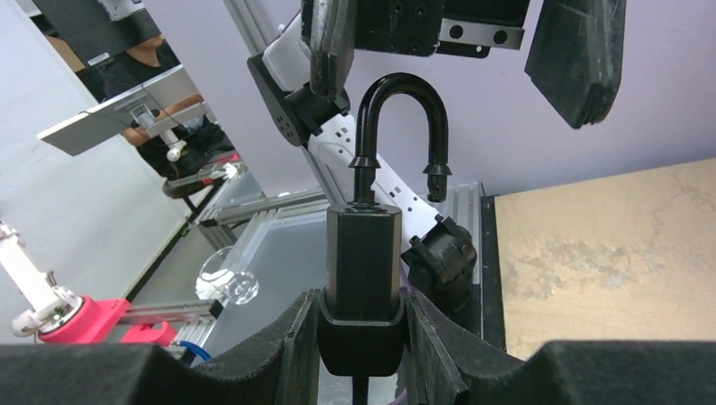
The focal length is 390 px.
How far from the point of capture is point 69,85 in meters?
2.338

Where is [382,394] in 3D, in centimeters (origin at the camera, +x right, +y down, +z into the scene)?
(3.3, 25.7, 50.9)

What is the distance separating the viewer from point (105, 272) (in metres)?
2.333

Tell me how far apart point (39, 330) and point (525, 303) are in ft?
3.058

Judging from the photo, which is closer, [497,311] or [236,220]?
[497,311]

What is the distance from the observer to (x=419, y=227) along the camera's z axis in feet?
1.632

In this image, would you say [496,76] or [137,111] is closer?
[496,76]

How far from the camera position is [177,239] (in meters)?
2.805

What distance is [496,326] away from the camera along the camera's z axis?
0.525m

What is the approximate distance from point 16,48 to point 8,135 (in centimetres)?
48.9

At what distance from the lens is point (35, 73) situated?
2185 mm

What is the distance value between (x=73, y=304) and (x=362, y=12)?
0.954 m

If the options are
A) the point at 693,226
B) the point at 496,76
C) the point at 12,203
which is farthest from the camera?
the point at 12,203

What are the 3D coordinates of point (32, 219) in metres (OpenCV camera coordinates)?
(-1.703, 0.087, 2.051)

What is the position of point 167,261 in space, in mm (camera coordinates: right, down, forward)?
(-1277, 399, 2614)

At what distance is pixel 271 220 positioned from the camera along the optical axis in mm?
999

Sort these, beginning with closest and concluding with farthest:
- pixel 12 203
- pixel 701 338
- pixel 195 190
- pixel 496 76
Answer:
pixel 701 338 < pixel 496 76 < pixel 195 190 < pixel 12 203

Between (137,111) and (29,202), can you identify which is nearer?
(137,111)

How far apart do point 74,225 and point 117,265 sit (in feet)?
1.106

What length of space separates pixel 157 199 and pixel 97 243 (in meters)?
0.516

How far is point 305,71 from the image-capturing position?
0.443 m

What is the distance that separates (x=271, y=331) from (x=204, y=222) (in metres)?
1.276

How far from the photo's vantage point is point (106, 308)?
857 millimetres
